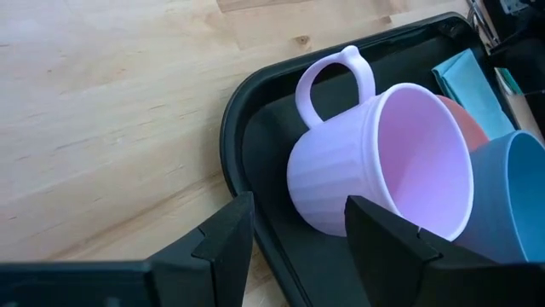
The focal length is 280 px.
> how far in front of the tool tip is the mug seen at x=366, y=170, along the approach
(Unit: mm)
22
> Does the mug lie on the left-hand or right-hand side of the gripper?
right
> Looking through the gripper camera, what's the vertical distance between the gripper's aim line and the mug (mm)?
5 up
